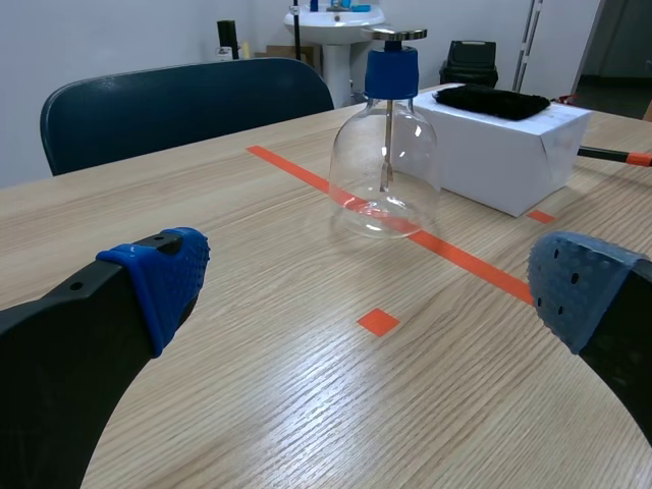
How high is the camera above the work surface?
It's 183 mm up.

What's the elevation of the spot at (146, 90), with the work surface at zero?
Its height is 57 mm.

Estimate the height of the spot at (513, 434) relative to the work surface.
It's 0 mm up.

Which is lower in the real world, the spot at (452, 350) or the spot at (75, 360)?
The spot at (452, 350) is lower.

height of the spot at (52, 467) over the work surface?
Its height is 117 mm.

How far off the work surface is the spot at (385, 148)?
Its height is 79 mm.

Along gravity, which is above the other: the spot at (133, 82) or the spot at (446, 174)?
It's the spot at (133, 82).

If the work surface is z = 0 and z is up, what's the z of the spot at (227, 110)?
It's 18 mm up.

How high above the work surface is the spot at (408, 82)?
It's 121 mm up.

